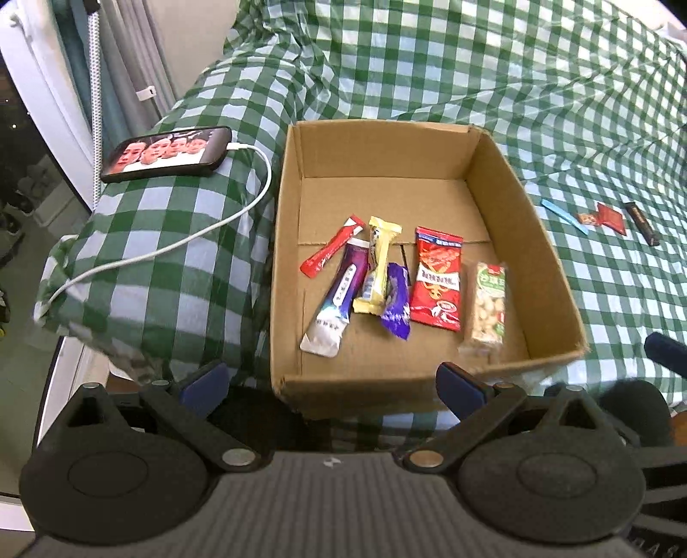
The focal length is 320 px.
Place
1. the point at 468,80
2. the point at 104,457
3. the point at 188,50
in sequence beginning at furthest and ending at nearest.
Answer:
the point at 188,50
the point at 468,80
the point at 104,457

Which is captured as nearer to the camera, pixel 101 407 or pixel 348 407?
pixel 101 407

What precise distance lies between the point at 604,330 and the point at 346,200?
43.8 cm

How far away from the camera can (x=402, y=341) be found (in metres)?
0.335

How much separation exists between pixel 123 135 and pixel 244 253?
2.052 feet

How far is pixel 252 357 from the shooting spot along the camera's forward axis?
34.4 centimetres

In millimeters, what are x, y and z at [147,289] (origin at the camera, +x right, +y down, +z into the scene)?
(-157, 2, 235)

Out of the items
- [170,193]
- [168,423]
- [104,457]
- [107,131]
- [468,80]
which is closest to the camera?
[104,457]

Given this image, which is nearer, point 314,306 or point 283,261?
point 283,261

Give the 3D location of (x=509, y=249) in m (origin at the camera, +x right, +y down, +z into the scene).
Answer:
(0.220, -0.047, 0.360)

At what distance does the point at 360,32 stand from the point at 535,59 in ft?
1.264

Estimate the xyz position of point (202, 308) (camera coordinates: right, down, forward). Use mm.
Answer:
(-118, 19, 267)

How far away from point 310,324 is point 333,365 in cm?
5.1

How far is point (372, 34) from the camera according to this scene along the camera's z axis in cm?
49.8

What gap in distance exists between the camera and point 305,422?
336 mm

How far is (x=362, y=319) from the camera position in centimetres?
34.7

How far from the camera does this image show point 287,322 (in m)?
0.288

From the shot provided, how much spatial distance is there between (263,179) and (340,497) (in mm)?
374

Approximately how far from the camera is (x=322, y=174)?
0.461 m

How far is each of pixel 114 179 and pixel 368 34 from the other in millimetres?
549

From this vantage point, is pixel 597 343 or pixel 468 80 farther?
pixel 468 80

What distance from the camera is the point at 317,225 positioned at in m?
0.417

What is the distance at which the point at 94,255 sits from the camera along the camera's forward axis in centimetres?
23.1
